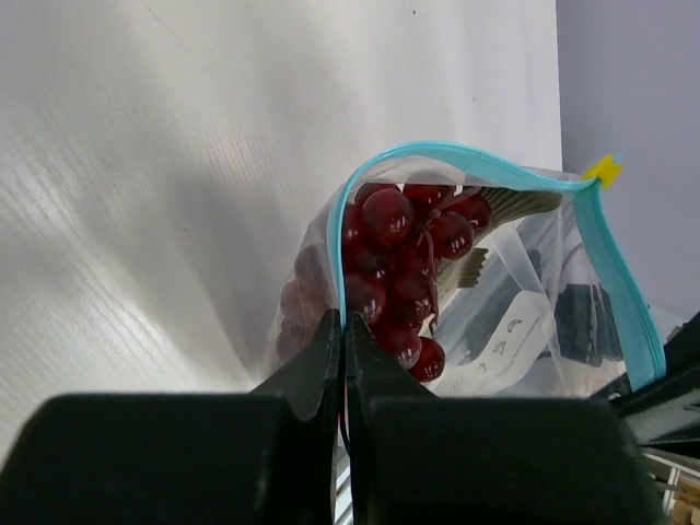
Range to the point at (459, 195)? Report lengths in mm. -> 178 mm
Less than 300 mm between the lens and the point at (173, 83)? Return a boolean. -> True
Is the point at (252, 322) in excess of 200 mm from the lens? Return a boolean. -> True
Determine whether the point at (294, 48) or the point at (556, 60) is closer to the camera. -> The point at (294, 48)
What distance is there between the point at (556, 60) and the point at (294, 48)? Report lengths in mm. -> 461 mm
